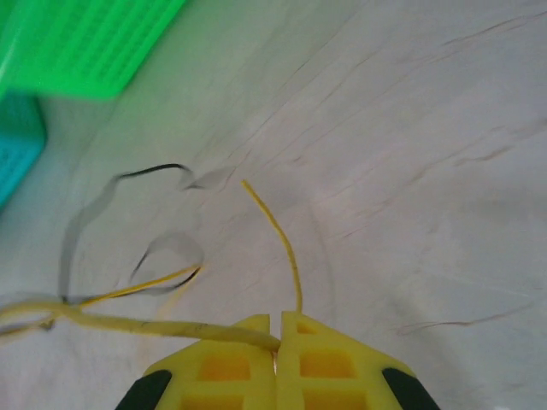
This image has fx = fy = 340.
Distance of the surface at (104, 120) from the lens? (in centimetres) Use a full sentence.
From the lens, the surface at (104, 120) is about 28.9 centimetres away.

Along the viewing direction, how far away is the surface at (508, 52)? (in centimetres) Use a full sentence.
The distance from the camera to the surface at (508, 52) is 14.1 centimetres.

The surface at (379, 32) and the surface at (80, 227): which is further from the camera? Use a full sentence.
Of the surface at (379, 32) and the surface at (80, 227), the more distant from the viewpoint is the surface at (80, 227).

Need depth of the surface at (445, 91) from the camera. (in centimetres) Tell me briefly.
The camera depth at the surface at (445, 91) is 15.2 centimetres.

How far does the surface at (185, 206) lie from the point of view of this shot? (in centimetres) Use a full sentence.
In camera coordinates, the surface at (185, 206) has a depth of 23.4 centimetres.

Guess how far the surface at (389, 255) is from the lens. (in centimetres) Use a full sentence.
Relative to the camera, the surface at (389, 255) sits at a depth of 16.2 centimetres.

need distance the surface at (508, 52) to the surface at (80, 227)
(in centimetres) Use a full sentence.
Measured point to point, the surface at (508, 52) and the surface at (80, 227) are 32.7 centimetres apart.

